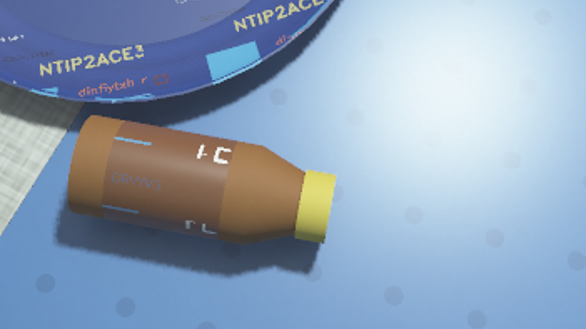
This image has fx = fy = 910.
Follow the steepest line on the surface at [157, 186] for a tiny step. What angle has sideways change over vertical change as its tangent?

Approx. 69°.

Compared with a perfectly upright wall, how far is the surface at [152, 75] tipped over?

Approx. 66°.

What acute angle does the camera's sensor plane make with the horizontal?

Approx. 14°.

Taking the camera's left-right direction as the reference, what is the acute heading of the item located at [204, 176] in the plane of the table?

Approx. 11°.

